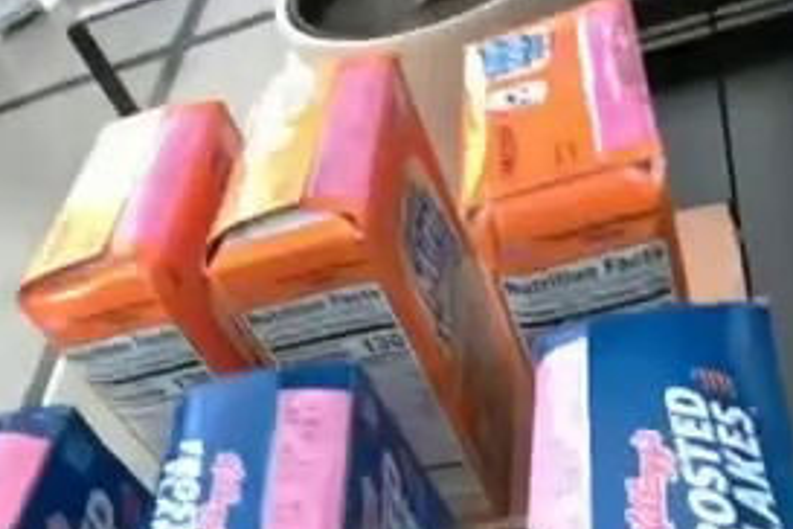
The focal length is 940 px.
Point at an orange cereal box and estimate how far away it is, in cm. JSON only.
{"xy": [570, 216], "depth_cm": 18.8}
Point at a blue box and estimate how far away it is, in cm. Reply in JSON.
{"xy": [666, 495], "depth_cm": 12.7}
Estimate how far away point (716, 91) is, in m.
0.452
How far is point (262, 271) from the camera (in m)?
0.214
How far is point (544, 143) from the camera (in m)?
0.195
